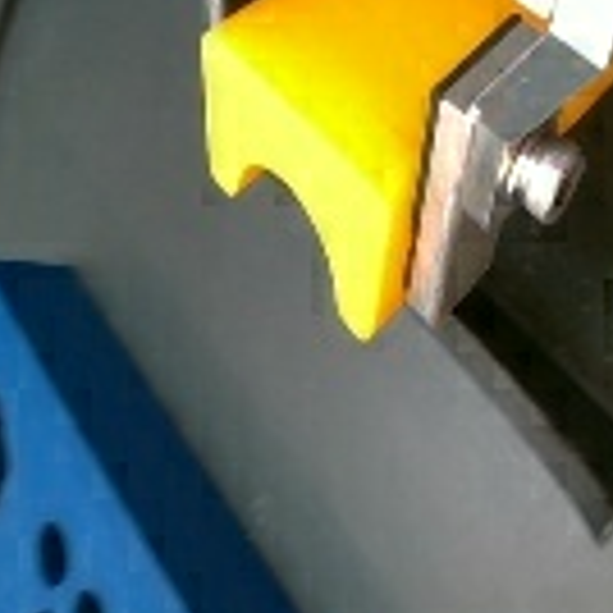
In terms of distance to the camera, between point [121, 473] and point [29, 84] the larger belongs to point [29, 84].
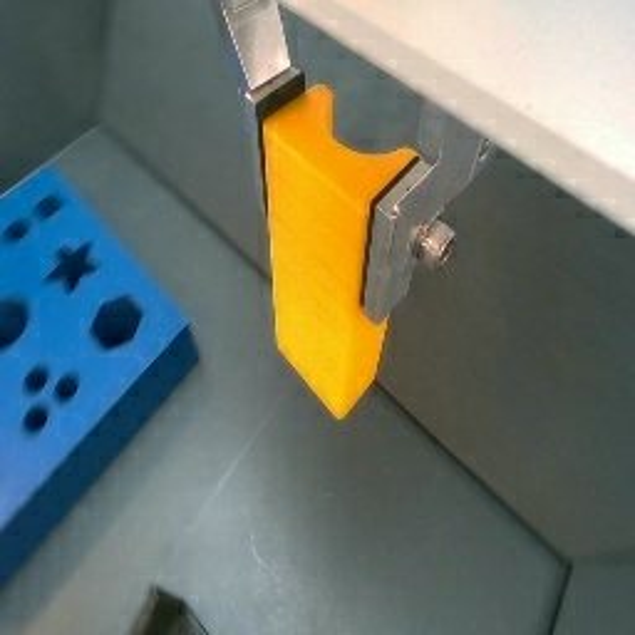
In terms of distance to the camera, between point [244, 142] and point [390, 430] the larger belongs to point [244, 142].
